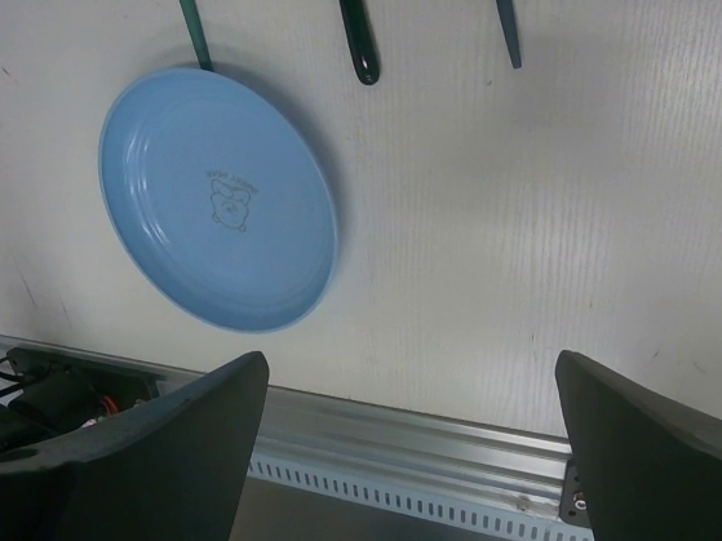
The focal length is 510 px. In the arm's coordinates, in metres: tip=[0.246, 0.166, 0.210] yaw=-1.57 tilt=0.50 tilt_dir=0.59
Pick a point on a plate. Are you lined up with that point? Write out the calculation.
Plate: at (216, 190)
Going straight down, the gripper lands at: (499, 190)
Gap right in the picture ≈ -0.212 m
Gap up in the picture ≈ -0.015 m
Picture right, in the arm's axes = (cos(yaw), sin(yaw)) = (cos(-1.57), sin(-1.57)) = (0.001, -1.000)
Picture up, in the arm's axes = (-sin(yaw), cos(yaw)) = (1.000, 0.001)
Move = gap right * picture right + gap up * picture up = -0.212 * (0.001, -1.000) + (-0.015) * (1.000, 0.001) = (-0.015, 0.212) m
Goal = tip + move = (0.246, 0.166) + (-0.015, 0.212) = (0.231, 0.378) m
Length of the move = sqrt((-0.015)^2 + 0.212^2) = 0.213 m
Lined up (within 0.02 m)? 0.213 >= 0.02, so no
